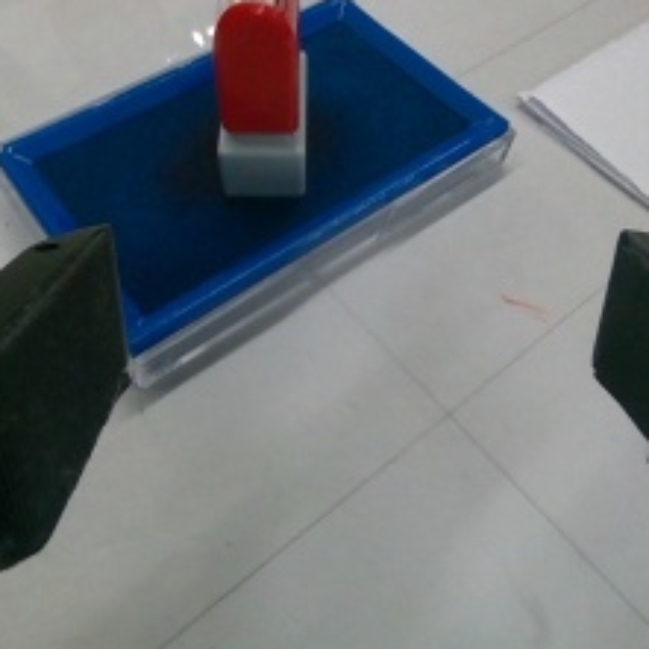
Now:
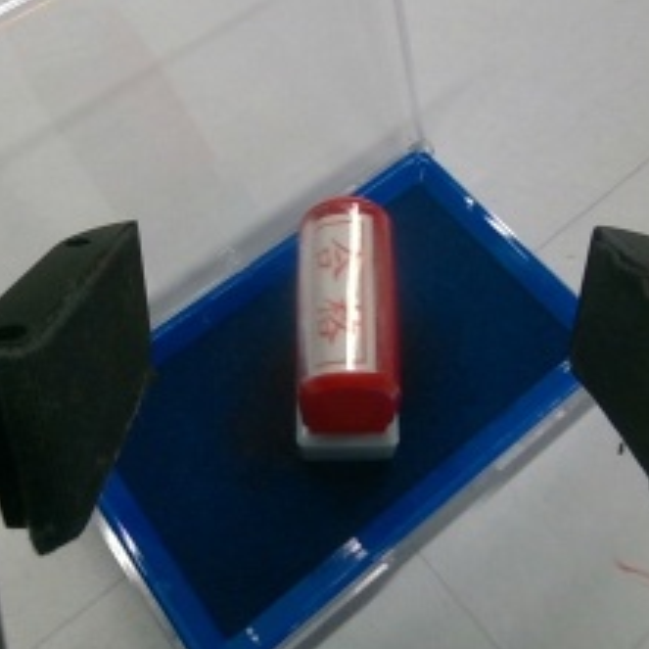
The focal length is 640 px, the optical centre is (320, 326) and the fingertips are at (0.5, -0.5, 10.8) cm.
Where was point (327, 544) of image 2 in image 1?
[238, 254]
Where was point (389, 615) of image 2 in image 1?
[299, 330]
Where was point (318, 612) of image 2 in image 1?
[226, 302]
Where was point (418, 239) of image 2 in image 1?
[336, 57]
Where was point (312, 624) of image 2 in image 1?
[220, 312]
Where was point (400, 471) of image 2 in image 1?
[308, 204]
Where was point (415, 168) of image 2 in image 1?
[337, 8]
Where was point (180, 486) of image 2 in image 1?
[112, 211]
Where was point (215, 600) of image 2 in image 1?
[137, 289]
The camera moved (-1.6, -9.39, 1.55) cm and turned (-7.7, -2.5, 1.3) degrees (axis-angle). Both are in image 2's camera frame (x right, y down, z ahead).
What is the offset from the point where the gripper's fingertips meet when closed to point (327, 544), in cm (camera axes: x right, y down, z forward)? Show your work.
Same point in image 1: (238, 254)
Lens distortion: small
With the camera's turn undone = (238, 254) rotated by (7.7, 2.5, -1.3) degrees = (262, 167)
Parallax in y = 167 - 544 = -377 px
Pixels from centre = 167 - 326 = -159 px
Depth = (focal length · move down - pixels from centre · move ahead) / parallax = (640 · (-9.39) - (-159) · 1.55) / (-377) = (-6009.6 - (-246.45)) / (-377) = -5763.15 / (-377) = 15.3 cm
Right of the camera = (x - centre x) · depth / focal length = (327 - 320) · 15.3 / 640 = 0.2 cm
Down from the camera = (y - centre y) · depth / focal length = (544 - 326) · 15.3 / 640 = 5.2 cm
Offset = (right, down, depth) - fingertips = (0.2, 5.2, 15.3) - (0.5, -0.5, 10.8) = (-0.3, 5.7, 4.5) cm
Would closing now pinch that exact spot? no
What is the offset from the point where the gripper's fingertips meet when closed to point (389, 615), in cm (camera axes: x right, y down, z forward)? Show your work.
Same point in image 1: (299, 330)
Lens distortion: small
With the camera's turn undone = (299, 330) rotated by (7.7, 2.5, -1.3) degrees = (326, 244)
Parallax in y = 244 - 615 = -371 px
Pixels from centre = 244 - 326 = -82 px
Depth = (focal length · move down - pixels from centre · move ahead) / parallax = (640 · (-9.39) - (-82) · 1.55) / (-371) = (-6009.6 - (-127.1)) / (-371) = -5882.5 / (-371) = 15.9 cm
Right of the camera = (x - centre x) · depth / focal length = (389 - 320) · 15.9 / 640 = 1.7 cm
Down from the camera = (y - centre y) · depth / focal length = (615 - 326) · 15.9 / 640 = 7.2 cm
Offset = (right, down, depth) - fingertips = (1.7, 7.2, 15.9) - (0.5, -0.5, 10.8) = (1.2, 7.7, 5.1) cm
Would closing now pinch that exact spot? no
